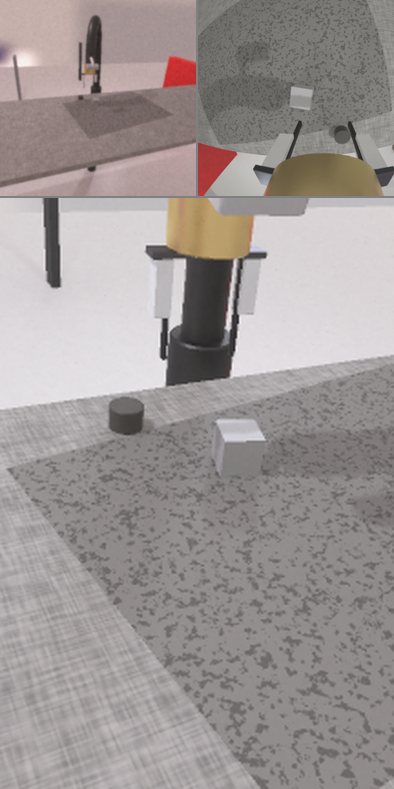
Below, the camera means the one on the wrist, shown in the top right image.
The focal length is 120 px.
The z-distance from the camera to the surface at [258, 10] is 0.246 meters.
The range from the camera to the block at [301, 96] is 0.228 meters.
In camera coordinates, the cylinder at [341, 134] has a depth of 0.243 meters.
